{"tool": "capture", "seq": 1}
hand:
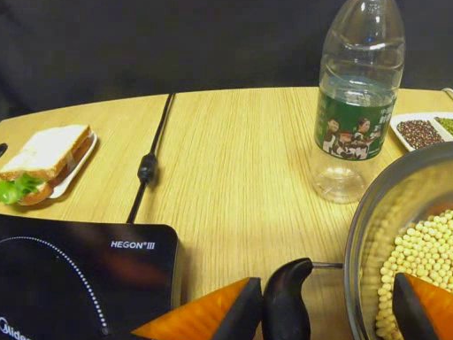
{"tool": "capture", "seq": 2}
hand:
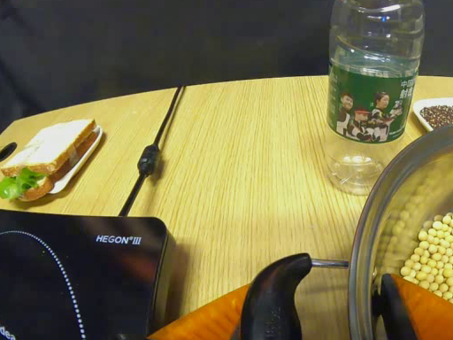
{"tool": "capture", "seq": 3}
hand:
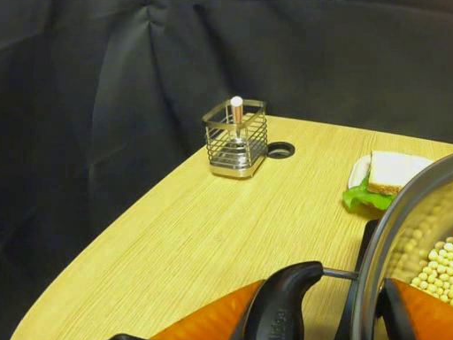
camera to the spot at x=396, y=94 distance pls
50.9 cm.

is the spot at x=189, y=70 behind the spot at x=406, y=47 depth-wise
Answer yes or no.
Yes.

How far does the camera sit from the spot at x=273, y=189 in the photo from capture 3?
46.1 cm.

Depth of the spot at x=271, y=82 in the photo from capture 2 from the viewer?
41.7 cm.

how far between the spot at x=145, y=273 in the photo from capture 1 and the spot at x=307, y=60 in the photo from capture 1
46.5 cm.

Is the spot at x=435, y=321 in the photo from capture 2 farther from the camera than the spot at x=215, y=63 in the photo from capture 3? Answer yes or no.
No.

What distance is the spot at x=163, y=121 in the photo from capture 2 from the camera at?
35.1 cm.

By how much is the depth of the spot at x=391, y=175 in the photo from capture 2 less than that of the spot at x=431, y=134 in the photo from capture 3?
39.1 cm.

